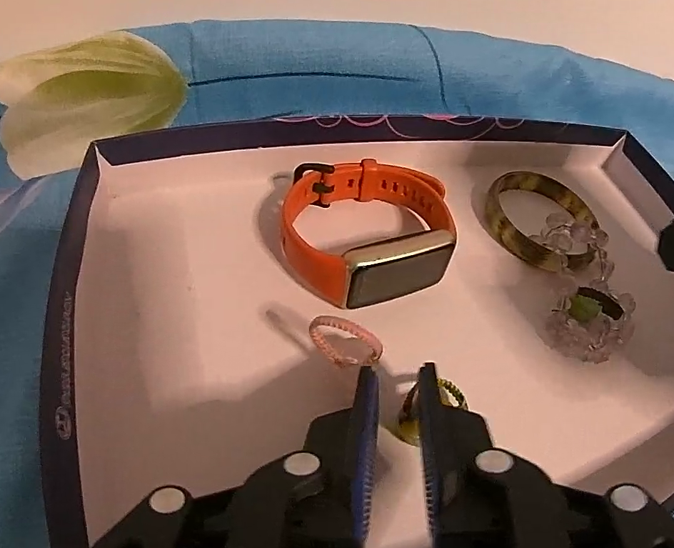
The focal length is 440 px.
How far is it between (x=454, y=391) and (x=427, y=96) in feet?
0.604

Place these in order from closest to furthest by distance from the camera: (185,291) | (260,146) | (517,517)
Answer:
(517,517), (185,291), (260,146)

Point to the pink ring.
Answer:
(347, 342)

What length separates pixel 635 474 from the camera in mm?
122

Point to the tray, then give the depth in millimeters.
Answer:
[63, 378], 104 millimeters

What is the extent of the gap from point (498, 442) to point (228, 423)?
86mm

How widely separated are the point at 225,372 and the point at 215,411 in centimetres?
1.4

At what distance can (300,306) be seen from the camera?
15.3 centimetres

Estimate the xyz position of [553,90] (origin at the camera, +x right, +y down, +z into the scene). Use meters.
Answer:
(0.152, -0.133, 0.267)

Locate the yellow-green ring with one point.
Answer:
[409, 430]

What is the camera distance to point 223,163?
0.179 m

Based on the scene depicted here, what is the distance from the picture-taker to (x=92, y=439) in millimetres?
107

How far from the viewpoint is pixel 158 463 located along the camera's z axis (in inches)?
4.50

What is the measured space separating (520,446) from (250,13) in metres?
0.245

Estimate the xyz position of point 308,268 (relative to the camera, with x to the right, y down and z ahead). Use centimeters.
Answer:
(-1.0, -0.2, 15.1)

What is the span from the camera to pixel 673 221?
0.122m

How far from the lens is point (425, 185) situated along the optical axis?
0.176 meters

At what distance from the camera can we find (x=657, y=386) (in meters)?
0.147

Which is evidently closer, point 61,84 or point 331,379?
point 331,379

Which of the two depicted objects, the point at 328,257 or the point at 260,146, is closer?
the point at 328,257
